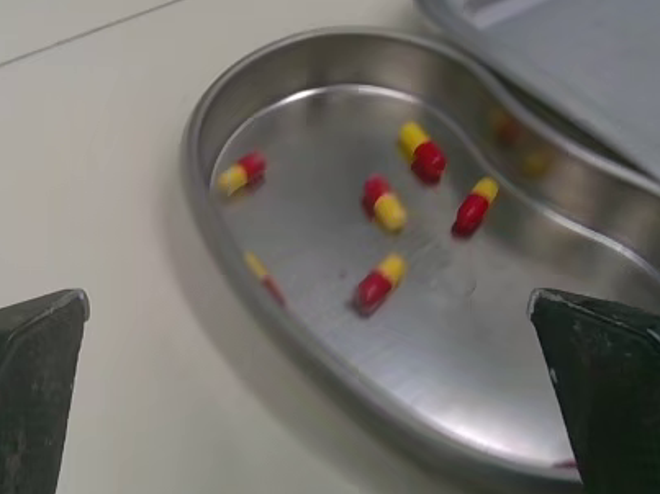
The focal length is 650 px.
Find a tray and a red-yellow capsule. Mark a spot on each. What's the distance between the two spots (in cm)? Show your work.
Tray: at (444, 367), depth ≈ 17.2 cm
Red-yellow capsule: at (382, 280), depth ≈ 18.4 cm
Offset across the image ≈ 2.7 cm
Depth offset = 18.4 - 17.2 = 1.2 cm
Distance = sqrt(offset across the image^2 + depth offset^2) = sqrt(2.7^2 + 1.2^2) = 3.0 cm
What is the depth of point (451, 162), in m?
0.219
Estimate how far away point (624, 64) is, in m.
0.252
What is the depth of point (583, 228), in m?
0.199
